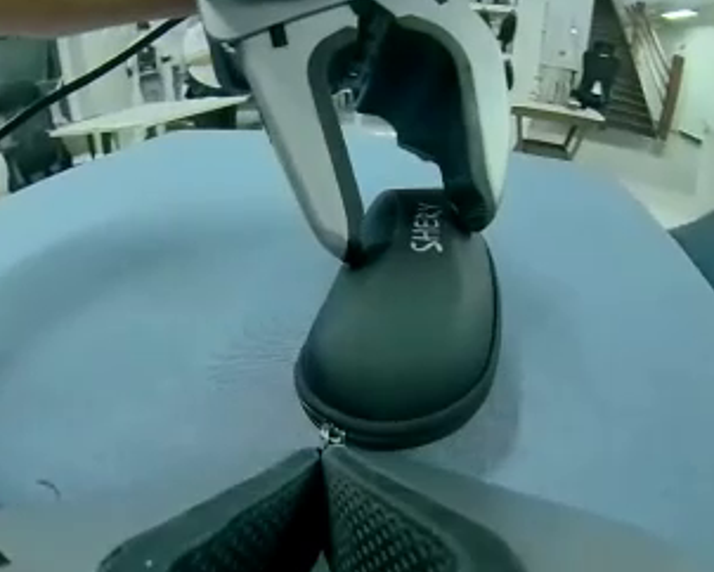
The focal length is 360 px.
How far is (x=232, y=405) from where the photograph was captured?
147 mm

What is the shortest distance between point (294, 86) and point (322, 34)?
26 millimetres

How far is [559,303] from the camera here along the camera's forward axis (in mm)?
211

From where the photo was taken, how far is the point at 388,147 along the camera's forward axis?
20.85 inches

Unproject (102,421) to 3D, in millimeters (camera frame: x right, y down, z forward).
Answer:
(-112, 62, 131)

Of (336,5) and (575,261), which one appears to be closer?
(336,5)

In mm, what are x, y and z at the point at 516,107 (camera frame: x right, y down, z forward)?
(1182, -1287, 2339)

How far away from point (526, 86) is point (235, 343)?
362.5cm

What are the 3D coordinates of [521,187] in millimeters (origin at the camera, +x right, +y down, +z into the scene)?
(190, -111, 386)

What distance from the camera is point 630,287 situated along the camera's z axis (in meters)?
0.223

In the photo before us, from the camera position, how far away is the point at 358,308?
12.1 centimetres

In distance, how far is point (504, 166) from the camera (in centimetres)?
13.9

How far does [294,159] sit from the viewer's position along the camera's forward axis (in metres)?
0.124

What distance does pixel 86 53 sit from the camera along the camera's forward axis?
135.93 inches

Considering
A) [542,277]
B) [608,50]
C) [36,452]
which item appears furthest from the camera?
[608,50]

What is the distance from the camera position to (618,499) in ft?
0.358

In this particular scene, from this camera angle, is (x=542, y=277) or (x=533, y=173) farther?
(x=533, y=173)

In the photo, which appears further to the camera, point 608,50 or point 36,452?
point 608,50

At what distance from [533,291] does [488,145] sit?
12.2 cm

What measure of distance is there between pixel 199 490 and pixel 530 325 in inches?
7.22

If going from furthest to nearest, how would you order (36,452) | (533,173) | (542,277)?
(533,173) > (542,277) > (36,452)

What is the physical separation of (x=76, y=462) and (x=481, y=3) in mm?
3737

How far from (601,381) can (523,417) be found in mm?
52
